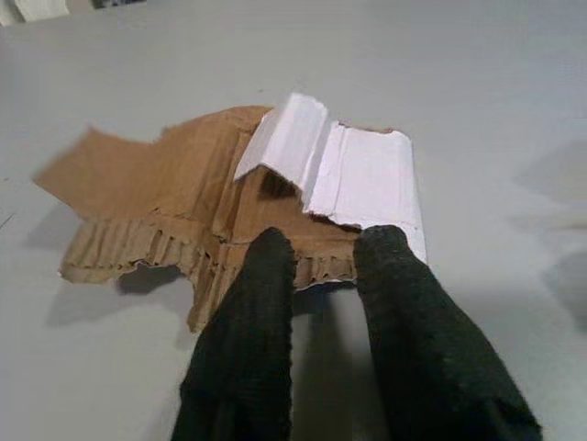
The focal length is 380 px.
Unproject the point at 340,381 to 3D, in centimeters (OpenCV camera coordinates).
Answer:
(1.0, 3.7, 8.6)

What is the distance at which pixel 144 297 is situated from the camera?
0.365 ft

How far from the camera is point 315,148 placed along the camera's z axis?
141 millimetres

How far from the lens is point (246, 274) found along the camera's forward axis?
0.077 meters

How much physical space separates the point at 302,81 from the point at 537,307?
0.161 metres

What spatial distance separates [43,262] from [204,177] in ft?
0.203

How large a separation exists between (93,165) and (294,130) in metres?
0.087

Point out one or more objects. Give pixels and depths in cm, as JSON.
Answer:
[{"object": "white strip", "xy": [288, 139], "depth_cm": 13.6}]

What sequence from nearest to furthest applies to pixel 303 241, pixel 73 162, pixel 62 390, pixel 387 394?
pixel 387 394 → pixel 62 390 → pixel 303 241 → pixel 73 162

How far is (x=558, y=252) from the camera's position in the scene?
10.8 cm

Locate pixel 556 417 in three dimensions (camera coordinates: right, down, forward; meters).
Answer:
(0.053, 0.041, 0.076)

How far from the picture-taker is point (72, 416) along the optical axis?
0.086 meters

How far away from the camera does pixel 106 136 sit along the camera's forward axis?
0.172 metres

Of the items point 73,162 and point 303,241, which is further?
point 73,162

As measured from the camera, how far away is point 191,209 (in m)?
0.123

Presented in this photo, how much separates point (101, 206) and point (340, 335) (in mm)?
99

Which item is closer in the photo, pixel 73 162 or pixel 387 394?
pixel 387 394

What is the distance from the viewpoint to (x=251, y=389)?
56 millimetres
